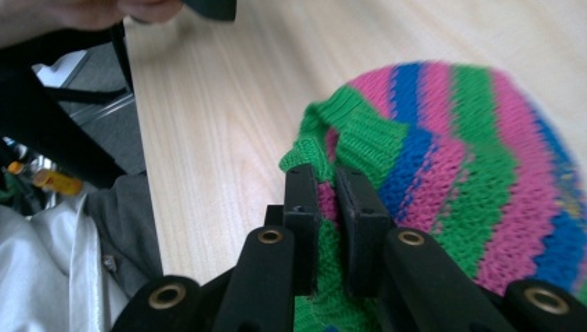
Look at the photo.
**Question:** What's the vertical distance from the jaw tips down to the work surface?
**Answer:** The drop is 57 millimeters.

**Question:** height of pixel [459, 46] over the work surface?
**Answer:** It's 0 millimeters up.

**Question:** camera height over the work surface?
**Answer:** The camera is at 161 millimeters.

